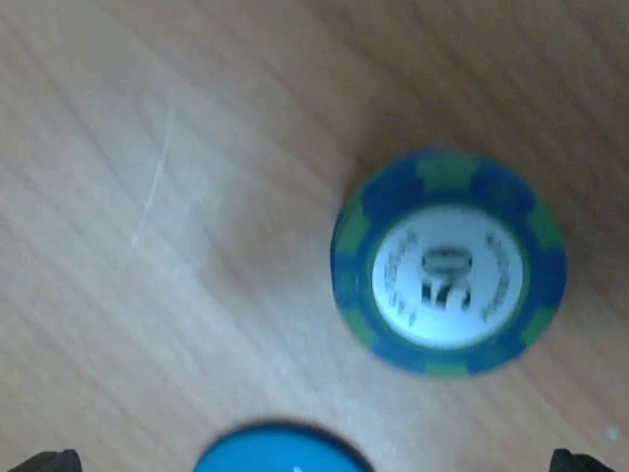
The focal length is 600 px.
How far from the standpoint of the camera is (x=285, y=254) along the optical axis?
12.5 centimetres

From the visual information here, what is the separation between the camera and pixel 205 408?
140 mm

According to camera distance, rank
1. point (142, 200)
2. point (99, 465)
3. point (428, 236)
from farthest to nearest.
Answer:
point (99, 465), point (142, 200), point (428, 236)

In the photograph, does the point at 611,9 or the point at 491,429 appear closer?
the point at 611,9

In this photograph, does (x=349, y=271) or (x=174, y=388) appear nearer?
(x=349, y=271)

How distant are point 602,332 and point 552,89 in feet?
0.164

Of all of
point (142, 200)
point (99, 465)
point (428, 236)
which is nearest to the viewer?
point (428, 236)

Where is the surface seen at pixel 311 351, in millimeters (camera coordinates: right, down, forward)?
(-1, 25, 131)

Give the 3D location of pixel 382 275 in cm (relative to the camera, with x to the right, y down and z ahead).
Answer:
(1.2, 0.7, 10.5)

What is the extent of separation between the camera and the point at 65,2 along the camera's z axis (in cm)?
11.5

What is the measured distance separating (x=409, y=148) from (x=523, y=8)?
3.0 cm

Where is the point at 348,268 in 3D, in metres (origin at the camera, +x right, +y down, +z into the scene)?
(0.006, 0.006, 0.106)

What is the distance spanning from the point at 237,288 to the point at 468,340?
50 millimetres

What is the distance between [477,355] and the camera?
4.24 inches

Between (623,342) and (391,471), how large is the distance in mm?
59

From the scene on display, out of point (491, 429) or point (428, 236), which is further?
point (491, 429)

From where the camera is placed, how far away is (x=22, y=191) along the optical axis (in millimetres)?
128

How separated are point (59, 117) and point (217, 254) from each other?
4.2cm

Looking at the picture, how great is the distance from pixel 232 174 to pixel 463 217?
47mm

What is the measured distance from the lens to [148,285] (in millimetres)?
131

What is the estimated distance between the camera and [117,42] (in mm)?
116

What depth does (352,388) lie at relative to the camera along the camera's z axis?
0.133 meters

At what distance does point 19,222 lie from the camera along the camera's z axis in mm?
130
